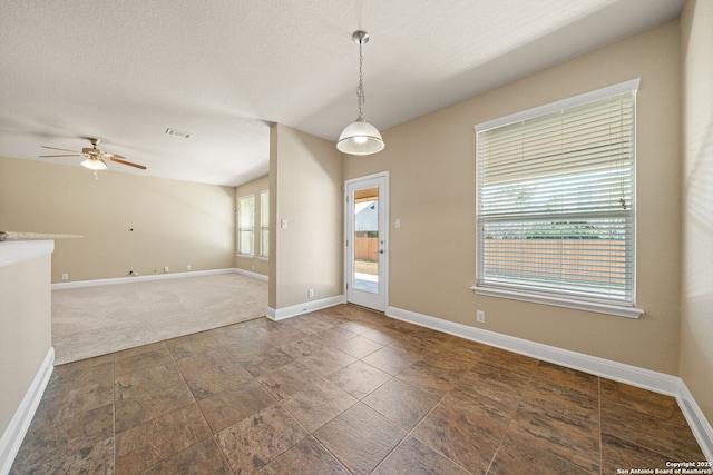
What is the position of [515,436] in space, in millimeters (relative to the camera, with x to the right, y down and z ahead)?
(983, 1235, 1560)

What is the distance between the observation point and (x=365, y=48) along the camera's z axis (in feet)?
7.26

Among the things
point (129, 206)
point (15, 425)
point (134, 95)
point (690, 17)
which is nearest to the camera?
point (15, 425)

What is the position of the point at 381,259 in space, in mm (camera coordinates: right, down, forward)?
(391, 348, 3932)

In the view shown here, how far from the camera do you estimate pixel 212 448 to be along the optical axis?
4.82 feet

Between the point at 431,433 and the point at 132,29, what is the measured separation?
3699mm

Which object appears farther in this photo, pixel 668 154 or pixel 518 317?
pixel 518 317

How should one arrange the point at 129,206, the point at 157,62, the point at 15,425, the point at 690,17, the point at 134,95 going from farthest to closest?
the point at 129,206 > the point at 134,95 > the point at 157,62 > the point at 690,17 > the point at 15,425

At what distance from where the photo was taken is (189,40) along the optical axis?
2.14m

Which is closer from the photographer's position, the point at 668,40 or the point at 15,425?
the point at 15,425

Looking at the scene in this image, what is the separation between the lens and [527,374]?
2.23 m

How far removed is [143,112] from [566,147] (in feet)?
16.4

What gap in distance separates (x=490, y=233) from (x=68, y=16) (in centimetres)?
411

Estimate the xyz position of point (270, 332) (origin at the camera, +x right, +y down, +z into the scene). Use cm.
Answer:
(-111, 122, 323)

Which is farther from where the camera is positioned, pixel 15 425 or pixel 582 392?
pixel 582 392

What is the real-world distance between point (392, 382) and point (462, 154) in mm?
2596

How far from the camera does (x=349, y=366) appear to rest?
7.82 feet

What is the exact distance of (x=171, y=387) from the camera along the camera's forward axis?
2.06m

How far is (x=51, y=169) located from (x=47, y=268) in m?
5.28

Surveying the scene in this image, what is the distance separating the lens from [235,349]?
2740mm

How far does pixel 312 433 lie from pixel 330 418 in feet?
0.53

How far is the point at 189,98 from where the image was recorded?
119 inches

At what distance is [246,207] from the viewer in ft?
25.8
